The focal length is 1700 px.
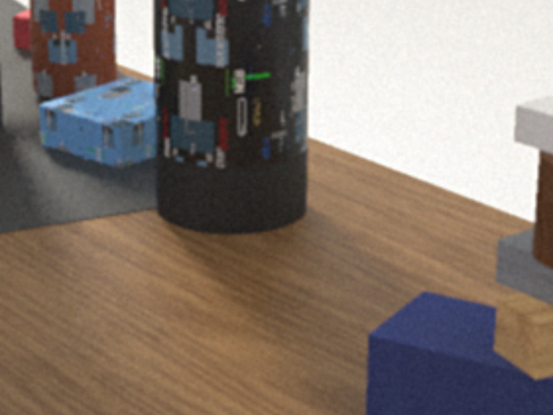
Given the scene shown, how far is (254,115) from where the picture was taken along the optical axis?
0.930m

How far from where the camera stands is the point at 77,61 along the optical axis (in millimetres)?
1163

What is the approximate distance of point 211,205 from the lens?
0.947m

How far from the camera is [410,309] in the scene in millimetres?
751

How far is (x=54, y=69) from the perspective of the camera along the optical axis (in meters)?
1.167

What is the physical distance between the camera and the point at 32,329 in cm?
83.3

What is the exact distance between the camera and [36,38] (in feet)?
3.834
